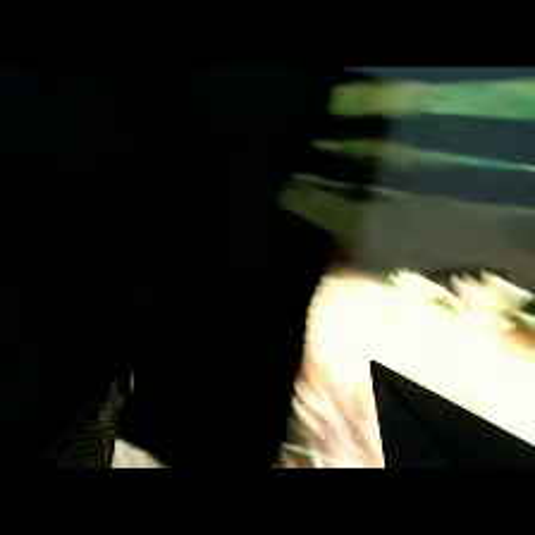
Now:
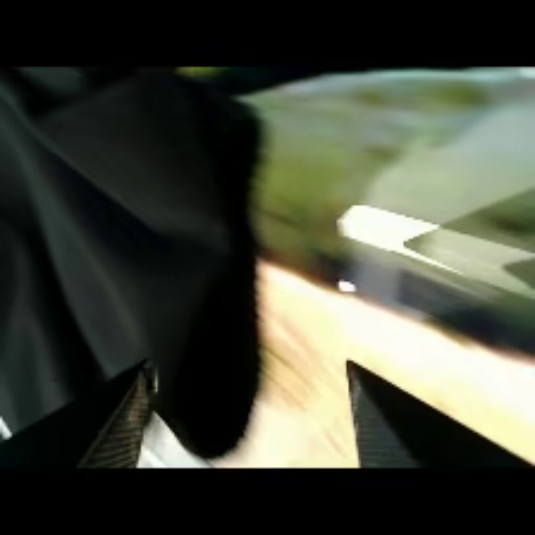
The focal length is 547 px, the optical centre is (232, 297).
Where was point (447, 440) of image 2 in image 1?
on the gripper
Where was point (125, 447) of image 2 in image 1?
on the gripper
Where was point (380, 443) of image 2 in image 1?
on the gripper
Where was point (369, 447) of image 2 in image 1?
on the gripper
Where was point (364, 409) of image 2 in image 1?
on the gripper
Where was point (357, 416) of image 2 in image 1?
on the gripper
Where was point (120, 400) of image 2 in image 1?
on the gripper
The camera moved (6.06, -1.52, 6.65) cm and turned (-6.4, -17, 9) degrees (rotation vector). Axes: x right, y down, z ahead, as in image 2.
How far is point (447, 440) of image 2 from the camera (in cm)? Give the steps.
Match in image 1: it moves with the camera, so can't triangulate
Depth by eye ≈ 11.4 cm
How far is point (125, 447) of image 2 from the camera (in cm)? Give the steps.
Match in image 1: it moves with the camera, so can't triangulate
Depth by eye ≈ 14.1 cm
